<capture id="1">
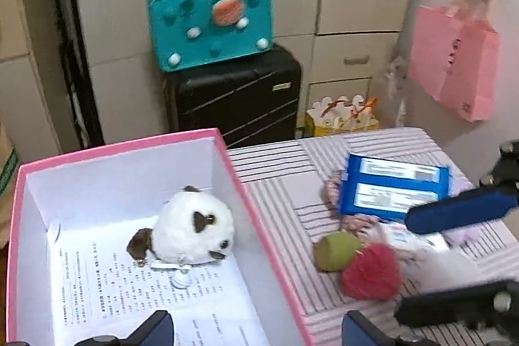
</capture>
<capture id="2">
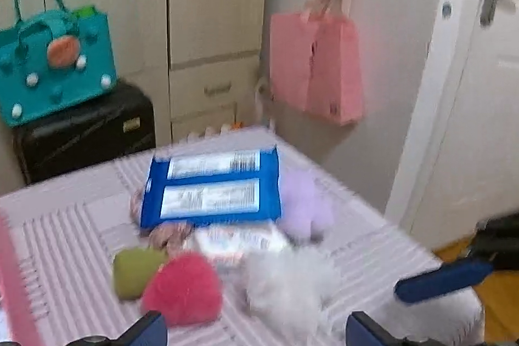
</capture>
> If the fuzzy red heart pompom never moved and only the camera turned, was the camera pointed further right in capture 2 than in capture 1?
yes
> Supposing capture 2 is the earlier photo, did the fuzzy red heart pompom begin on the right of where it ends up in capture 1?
no
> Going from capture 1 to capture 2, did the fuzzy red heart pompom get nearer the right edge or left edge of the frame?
left edge
